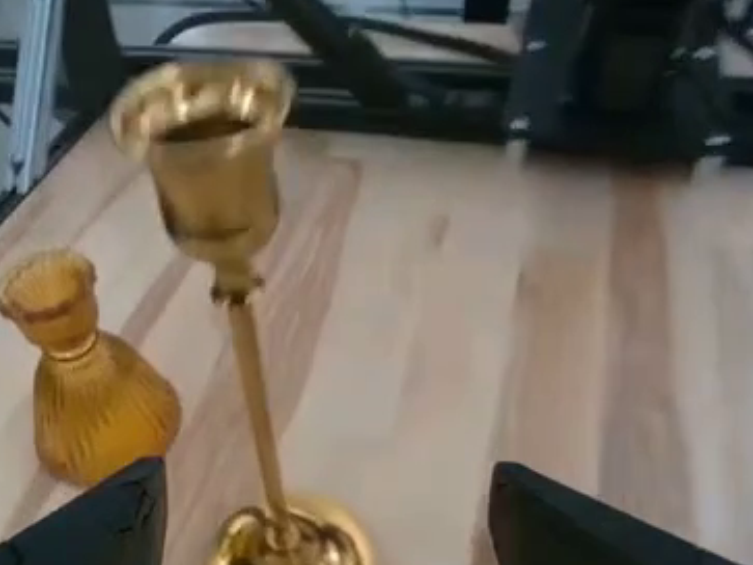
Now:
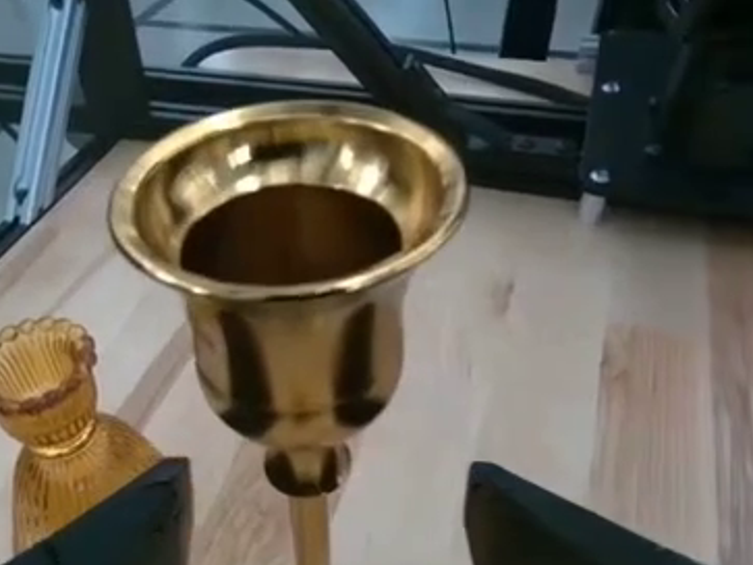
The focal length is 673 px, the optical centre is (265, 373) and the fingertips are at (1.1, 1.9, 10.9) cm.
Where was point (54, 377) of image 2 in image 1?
[65, 292]
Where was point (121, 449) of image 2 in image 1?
[121, 362]
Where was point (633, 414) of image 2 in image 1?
[540, 319]
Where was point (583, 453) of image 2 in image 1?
[498, 355]
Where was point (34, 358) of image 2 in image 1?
[47, 279]
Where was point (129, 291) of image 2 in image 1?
[123, 240]
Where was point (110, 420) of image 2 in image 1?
[111, 338]
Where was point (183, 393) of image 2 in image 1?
[171, 320]
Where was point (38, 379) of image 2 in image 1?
[52, 294]
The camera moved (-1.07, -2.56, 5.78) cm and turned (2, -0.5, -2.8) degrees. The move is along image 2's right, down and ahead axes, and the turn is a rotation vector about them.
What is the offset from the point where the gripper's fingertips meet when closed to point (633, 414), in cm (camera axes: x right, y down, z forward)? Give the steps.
Match in image 1: (540, 319)
Lens distortion: small
Corrected for the turn = (540, 319) rotated by (-2, 0.5, 2.8) degrees = (548, 356)
Parallax in x = 548 − 633 = -85 px
Pixels from centre = 548 − 265 = 283 px
Depth = (focal length × move right − pixels from centre × move ahead) ÷ parallax = (673 × (-1.07) − 283 × 5.78) ÷ (-85) = (-720.11 − 1635.74) ÷ (-85) = -2355.85 ÷ (-85) = 27.7 cm
Right of the camera = (x − centre x) × depth ÷ focal length = (633 − 265) × 27.7 ÷ 673 = 15.1 cm
Down from the camera = (y − centre y) × depth ÷ focal length = (414 − 373) × 27.7 ÷ 673 = 1.7 cm
Offset = (right, down, depth) − fingertips = (15.1, 1.7, 27.7) − (1.1, 1.9, 10.9) = (14.0, -0.2, 16.8) cm
Between the fingers? no
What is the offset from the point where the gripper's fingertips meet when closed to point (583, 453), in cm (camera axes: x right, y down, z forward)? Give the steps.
Match in image 1: (498, 355)
Lens distortion: small
Corrected for the turn = (498, 355) rotated by (-2, 0.5, 2.8) degrees = (505, 390)
Parallax in x = 505 − 583 = -78 px
Pixels from centre = 505 − 265 = 240 px
Depth = (focal length × move right − pixels from centre × move ahead) ÷ parallax = (673 × (-1.07) − 240 × 5.78) ÷ (-78) = (-720.11 − 1387.2) ÷ (-78) = -2107.31 ÷ (-78) = 27.0 cm
Right of the camera = (x − centre x) × depth ÷ focal length = (583 − 265) × 27.0 ÷ 673 = 12.8 cm
Down from the camera = (y − centre y) × depth ÷ focal length = (453 − 373) × 27.0 ÷ 673 = 3.2 cm
Offset = (right, down, depth) − fingertips = (12.8, 3.2, 27.0) − (1.1, 1.9, 10.9) = (11.7, 1.3, 16.1) cm
Between the fingers? no
